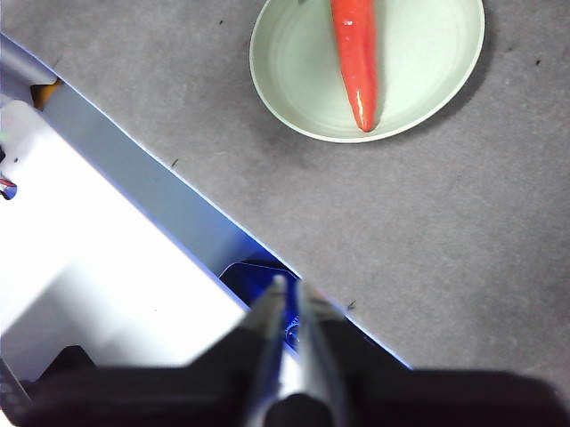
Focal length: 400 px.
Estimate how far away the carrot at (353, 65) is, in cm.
34.7
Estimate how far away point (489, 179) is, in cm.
31.1
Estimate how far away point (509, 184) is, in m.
0.31
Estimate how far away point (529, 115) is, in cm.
31.4
